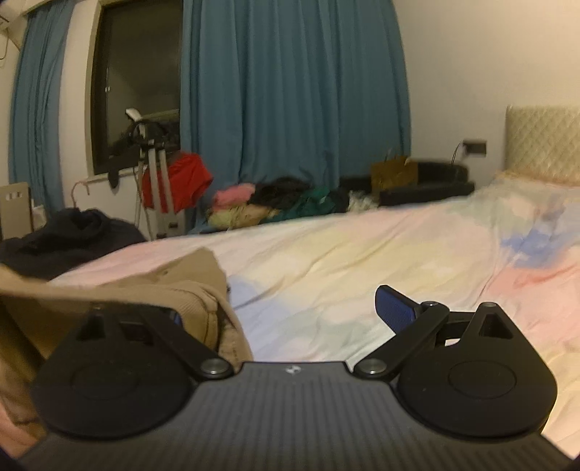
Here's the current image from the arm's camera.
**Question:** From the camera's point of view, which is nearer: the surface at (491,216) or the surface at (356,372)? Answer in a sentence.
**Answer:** The surface at (356,372) is closer to the camera.

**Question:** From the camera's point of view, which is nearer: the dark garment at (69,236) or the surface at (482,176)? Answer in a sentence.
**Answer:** The dark garment at (69,236) is closer to the camera.

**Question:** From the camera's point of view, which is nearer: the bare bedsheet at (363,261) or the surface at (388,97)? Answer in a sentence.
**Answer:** The bare bedsheet at (363,261) is closer to the camera.

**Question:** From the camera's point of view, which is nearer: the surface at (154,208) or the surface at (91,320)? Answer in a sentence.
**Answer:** The surface at (91,320) is closer to the camera.

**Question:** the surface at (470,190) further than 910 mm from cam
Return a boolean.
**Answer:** true

